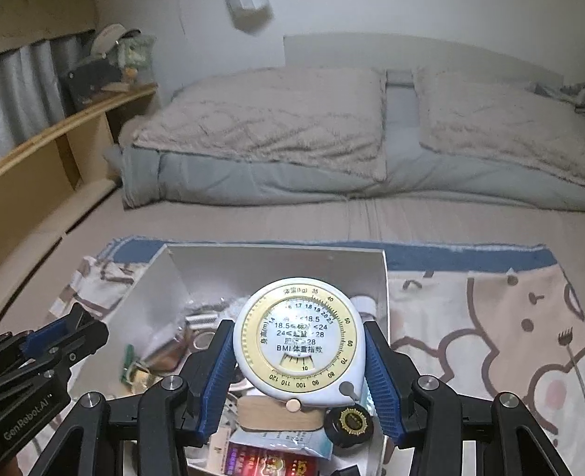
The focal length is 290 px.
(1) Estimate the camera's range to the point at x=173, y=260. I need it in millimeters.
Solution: 411 millimeters
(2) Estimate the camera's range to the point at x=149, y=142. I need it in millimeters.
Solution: 701 millimeters
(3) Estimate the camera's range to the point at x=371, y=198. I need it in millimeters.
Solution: 689 millimeters
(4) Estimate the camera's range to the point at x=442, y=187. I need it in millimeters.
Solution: 644 millimeters
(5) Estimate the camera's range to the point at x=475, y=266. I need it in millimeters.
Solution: 427 millimeters
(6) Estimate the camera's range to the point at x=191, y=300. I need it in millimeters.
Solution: 445 millimeters
